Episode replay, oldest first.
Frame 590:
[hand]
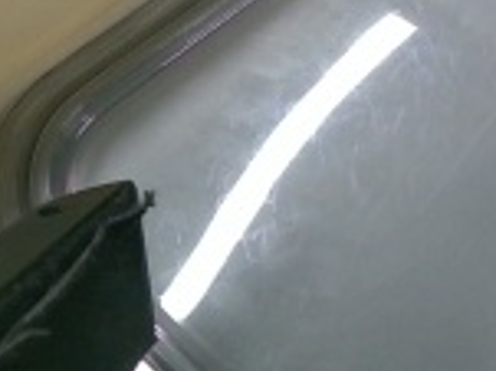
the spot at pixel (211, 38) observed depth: 6.0 inches
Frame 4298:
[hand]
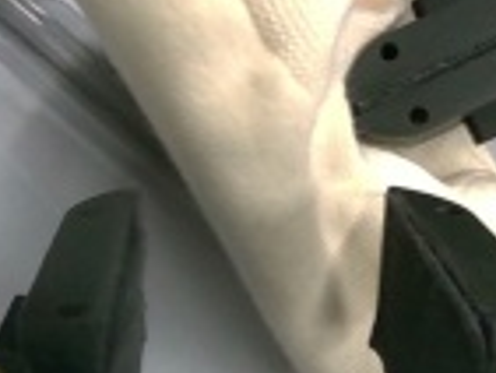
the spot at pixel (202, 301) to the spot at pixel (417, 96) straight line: 1.9 inches
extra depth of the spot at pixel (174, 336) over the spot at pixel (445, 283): 1.8 inches
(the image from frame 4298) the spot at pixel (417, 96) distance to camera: 5.0 inches
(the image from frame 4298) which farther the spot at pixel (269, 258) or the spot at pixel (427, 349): The spot at pixel (269, 258)
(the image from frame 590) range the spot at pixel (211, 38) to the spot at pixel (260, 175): 1.3 inches
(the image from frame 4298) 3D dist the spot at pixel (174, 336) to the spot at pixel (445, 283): 2.3 inches
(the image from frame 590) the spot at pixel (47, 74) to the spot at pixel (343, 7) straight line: 2.4 inches
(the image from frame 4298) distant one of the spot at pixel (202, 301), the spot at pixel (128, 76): The spot at pixel (202, 301)
